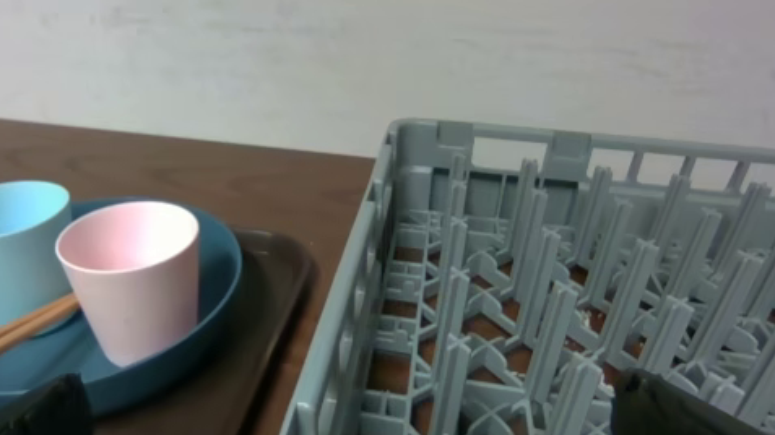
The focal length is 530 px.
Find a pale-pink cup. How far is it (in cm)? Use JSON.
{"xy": [129, 245], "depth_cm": 32.4}
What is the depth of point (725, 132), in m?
0.529
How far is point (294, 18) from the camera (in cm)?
57.3
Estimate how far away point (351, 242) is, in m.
0.273
